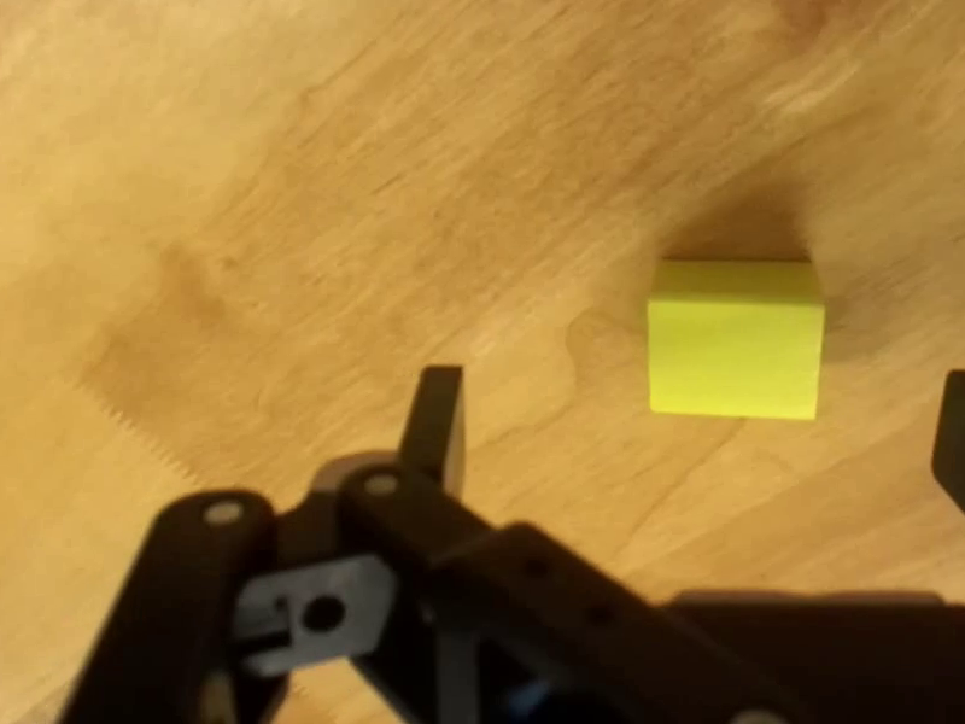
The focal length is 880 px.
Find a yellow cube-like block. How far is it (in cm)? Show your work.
Position in the image: (735, 311)
Opposite edges: (649, 336), (821, 342)
Size in pixels = sqrt((821 - 649)^2 + (342 - 336)^2) = 172 px
Actual size: about 3.4 cm
Depth = focal length * actual size / size in pixels = 880 * 3.4 / 172 = 17.4 cm
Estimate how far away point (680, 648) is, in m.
0.077
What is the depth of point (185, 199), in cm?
22.4
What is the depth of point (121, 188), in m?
0.226
